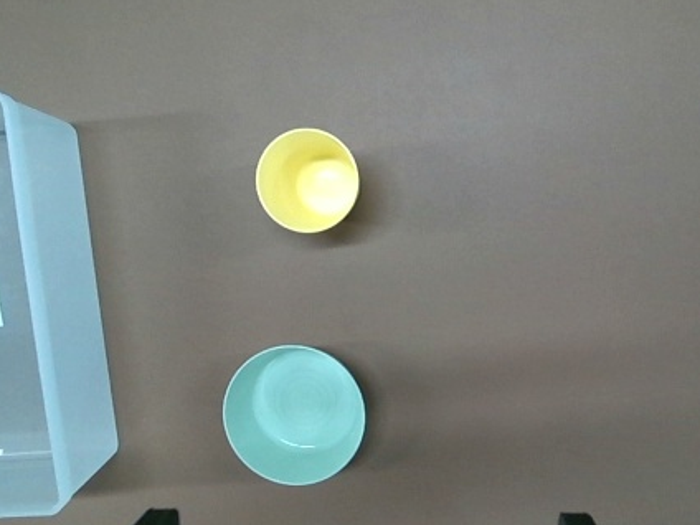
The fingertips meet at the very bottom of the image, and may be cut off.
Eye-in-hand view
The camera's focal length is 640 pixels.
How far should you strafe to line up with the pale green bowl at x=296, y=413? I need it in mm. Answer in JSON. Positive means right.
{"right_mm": -95}
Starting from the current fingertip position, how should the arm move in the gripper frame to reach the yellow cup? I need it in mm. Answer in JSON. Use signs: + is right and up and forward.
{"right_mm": -79, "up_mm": 114, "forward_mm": 396}
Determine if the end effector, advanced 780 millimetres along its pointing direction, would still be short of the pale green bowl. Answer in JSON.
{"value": false}
